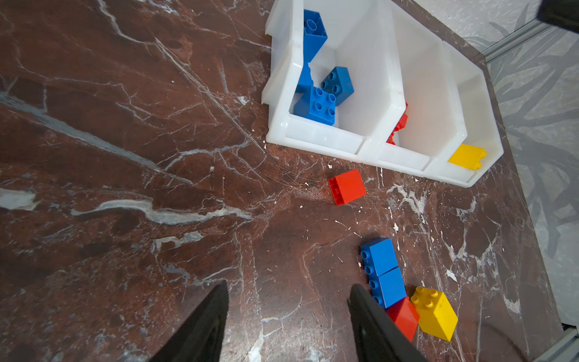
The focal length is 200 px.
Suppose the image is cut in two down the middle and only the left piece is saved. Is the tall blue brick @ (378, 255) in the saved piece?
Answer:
no
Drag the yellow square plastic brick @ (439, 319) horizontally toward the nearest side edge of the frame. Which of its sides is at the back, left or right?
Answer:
left
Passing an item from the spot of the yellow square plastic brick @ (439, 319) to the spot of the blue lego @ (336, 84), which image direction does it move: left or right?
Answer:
left
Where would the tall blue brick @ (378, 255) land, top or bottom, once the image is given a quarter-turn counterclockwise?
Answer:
top
